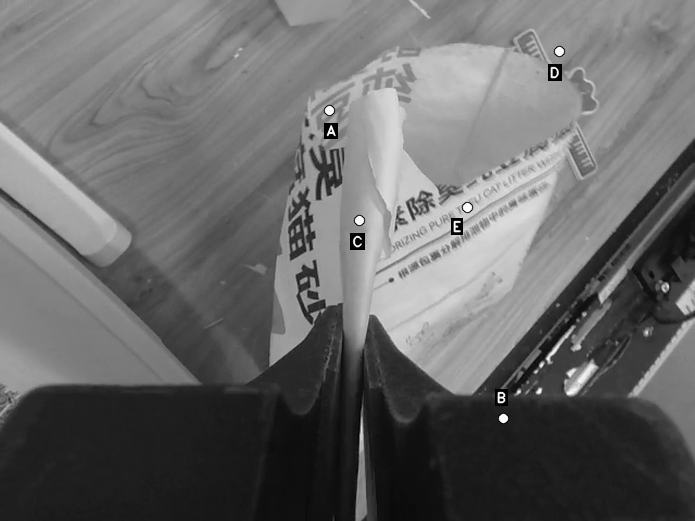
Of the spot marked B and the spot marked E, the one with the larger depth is the spot marked E.
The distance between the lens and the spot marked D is 0.40 m.
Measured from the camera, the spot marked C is 0.12 m away.
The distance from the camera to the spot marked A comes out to 0.17 m.
